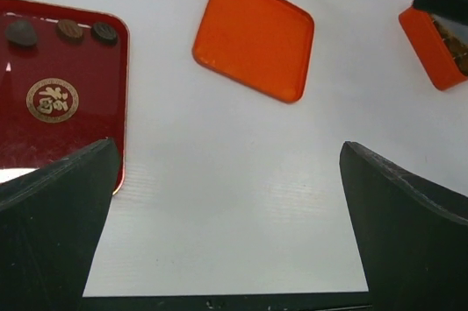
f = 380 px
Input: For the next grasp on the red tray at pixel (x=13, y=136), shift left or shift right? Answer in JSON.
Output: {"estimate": "left"}
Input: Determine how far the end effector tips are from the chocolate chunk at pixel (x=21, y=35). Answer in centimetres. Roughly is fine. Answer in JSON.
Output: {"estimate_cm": 39}
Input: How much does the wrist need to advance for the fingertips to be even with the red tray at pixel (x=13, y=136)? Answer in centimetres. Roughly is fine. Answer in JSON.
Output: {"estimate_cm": 15}
